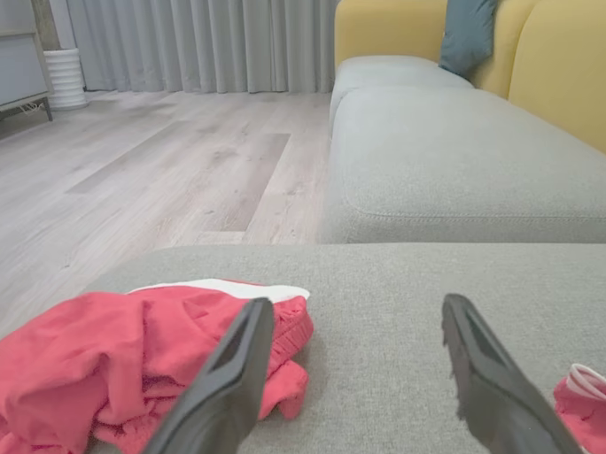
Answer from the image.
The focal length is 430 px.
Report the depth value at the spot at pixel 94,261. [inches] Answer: ~48.3 in
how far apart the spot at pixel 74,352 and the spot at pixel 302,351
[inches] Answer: ~5.3 in
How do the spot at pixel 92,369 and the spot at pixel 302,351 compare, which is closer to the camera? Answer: the spot at pixel 92,369
